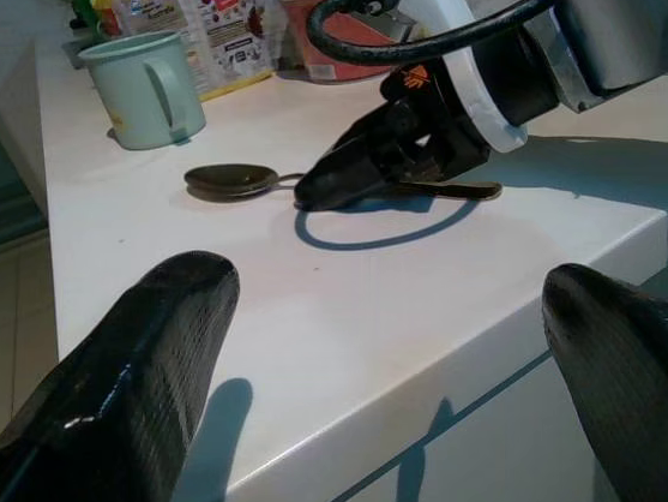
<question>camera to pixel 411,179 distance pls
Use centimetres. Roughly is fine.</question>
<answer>23</answer>
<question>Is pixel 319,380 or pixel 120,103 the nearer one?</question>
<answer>pixel 319,380</answer>
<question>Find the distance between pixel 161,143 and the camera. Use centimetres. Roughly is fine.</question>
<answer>39</answer>
